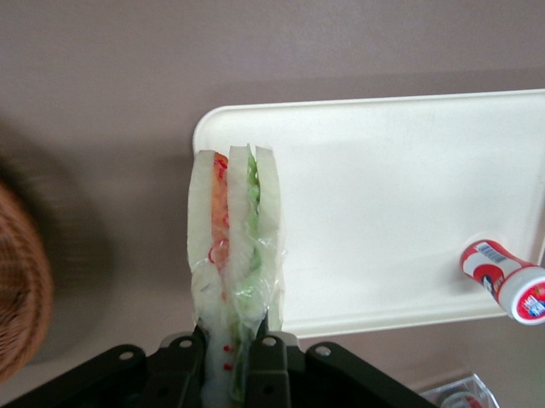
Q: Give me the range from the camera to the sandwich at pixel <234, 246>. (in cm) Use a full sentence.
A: The picture puts the sandwich at pixel <234, 246> at a depth of 13.8 cm.
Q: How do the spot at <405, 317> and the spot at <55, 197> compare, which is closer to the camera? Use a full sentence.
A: Of the spot at <55, 197> and the spot at <405, 317>, the one nearer the lens is the spot at <55, 197>.
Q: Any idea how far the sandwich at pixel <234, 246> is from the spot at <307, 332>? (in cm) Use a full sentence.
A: As the crow flies, the sandwich at pixel <234, 246> to the spot at <307, 332> is 29.7 cm.
